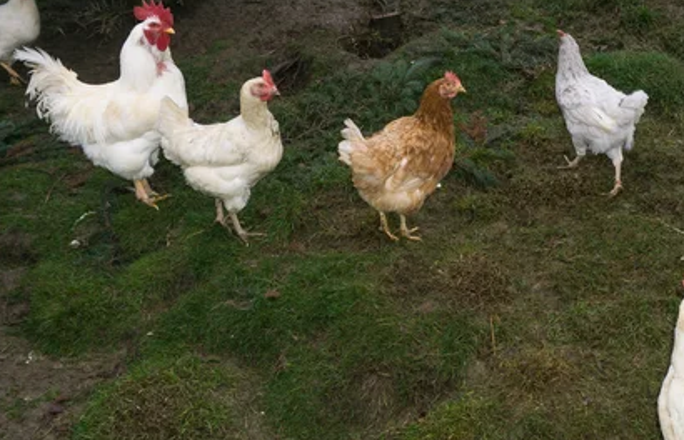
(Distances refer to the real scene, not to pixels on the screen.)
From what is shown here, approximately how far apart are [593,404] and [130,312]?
117 inches

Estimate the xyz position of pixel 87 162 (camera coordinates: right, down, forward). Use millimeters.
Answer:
(-2166, -488, 6972)

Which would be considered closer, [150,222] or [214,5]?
[150,222]

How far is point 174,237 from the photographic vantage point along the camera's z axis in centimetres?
590

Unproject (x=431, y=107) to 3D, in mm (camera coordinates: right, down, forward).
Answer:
(578, -726, 5161)

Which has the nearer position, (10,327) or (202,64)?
(10,327)

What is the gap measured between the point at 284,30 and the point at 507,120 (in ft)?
8.89

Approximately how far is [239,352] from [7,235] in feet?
7.66

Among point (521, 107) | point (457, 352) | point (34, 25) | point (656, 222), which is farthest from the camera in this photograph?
point (34, 25)

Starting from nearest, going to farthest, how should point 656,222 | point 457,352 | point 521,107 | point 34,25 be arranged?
1. point 457,352
2. point 656,222
3. point 521,107
4. point 34,25

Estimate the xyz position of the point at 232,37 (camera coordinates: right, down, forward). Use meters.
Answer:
(-1.10, -1.85, 8.26)

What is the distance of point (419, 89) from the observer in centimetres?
672

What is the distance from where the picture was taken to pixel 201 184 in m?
5.45

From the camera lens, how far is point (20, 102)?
313 inches

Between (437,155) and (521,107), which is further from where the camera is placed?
(521,107)

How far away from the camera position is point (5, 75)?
8.46m

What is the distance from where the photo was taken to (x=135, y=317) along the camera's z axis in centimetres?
527

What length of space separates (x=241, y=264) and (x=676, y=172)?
326 cm

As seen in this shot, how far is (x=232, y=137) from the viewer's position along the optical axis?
529 cm

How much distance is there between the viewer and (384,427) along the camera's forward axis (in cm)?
428

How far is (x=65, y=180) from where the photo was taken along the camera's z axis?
6.76 m

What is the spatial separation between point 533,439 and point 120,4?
697 centimetres

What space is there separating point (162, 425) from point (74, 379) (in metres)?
0.88
